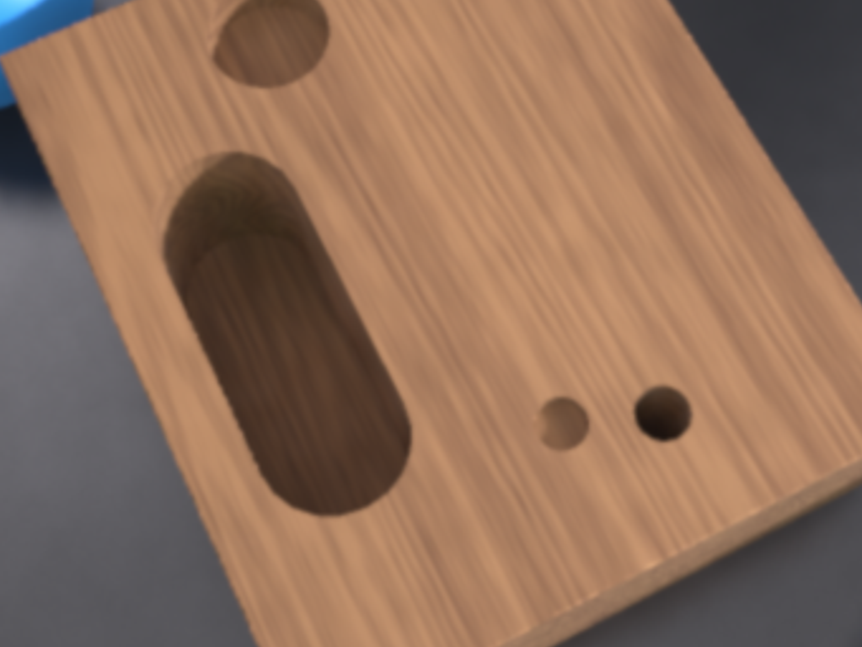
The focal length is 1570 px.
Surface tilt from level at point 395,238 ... 0°
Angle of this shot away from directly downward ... 18°
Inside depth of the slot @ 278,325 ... 4.4 cm
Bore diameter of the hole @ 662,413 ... 1.1 cm
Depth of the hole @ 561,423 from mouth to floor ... 0.3 cm
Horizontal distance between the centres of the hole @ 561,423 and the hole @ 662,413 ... 1.9 cm
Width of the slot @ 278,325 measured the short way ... 3.0 cm
